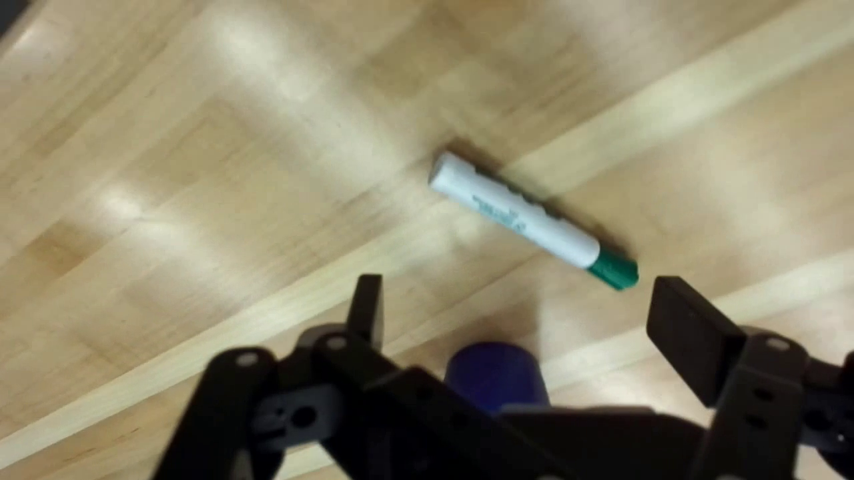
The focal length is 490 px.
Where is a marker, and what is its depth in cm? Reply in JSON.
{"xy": [533, 223], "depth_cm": 23.8}
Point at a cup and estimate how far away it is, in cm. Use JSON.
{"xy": [495, 377], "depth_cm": 27.9}
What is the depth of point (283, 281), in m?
0.293
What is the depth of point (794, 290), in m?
0.269
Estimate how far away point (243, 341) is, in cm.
32.5
